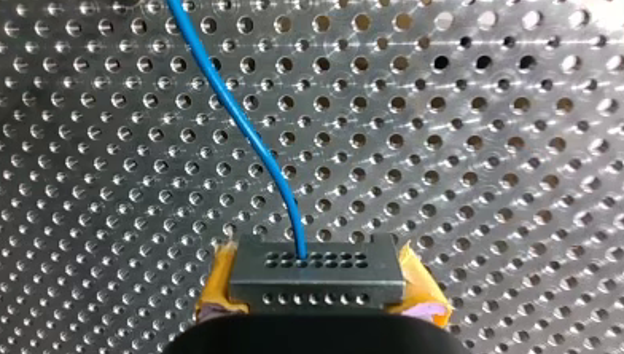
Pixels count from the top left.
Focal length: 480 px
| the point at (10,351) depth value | 378 millimetres. |
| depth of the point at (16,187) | 318 millimetres. |
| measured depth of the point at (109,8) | 263 millimetres. |
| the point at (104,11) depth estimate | 264 millimetres. |
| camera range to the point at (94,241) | 322 millimetres. |
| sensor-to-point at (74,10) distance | 267 millimetres. |
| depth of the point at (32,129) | 300 millimetres. |
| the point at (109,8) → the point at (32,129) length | 97 millimetres. |
